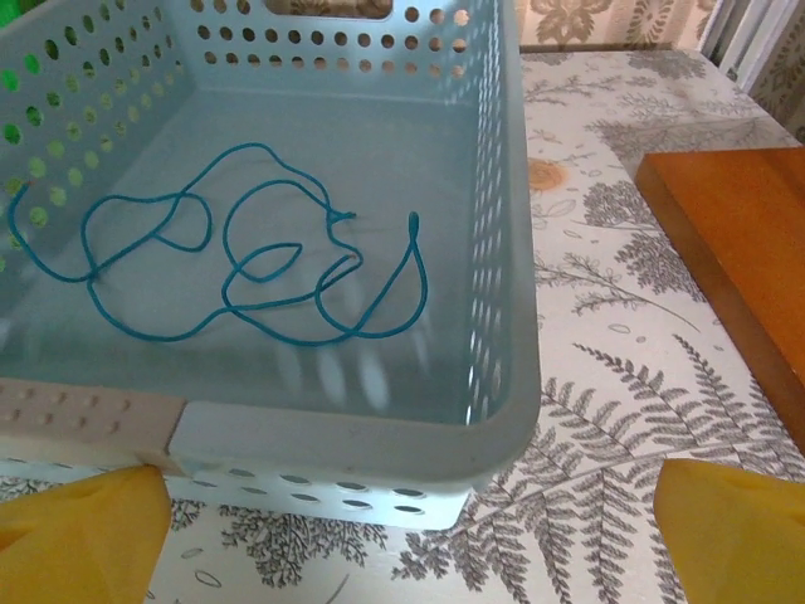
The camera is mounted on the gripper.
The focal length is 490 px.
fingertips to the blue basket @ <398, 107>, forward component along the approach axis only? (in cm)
That'd be 26.6 centimeters.
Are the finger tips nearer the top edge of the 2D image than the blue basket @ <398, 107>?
No.
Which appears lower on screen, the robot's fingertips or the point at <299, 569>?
The point at <299, 569> is lower in the frame.
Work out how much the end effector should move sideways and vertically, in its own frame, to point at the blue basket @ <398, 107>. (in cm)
The gripper should go 0.4 centimeters to the left and 5.2 centimeters up.
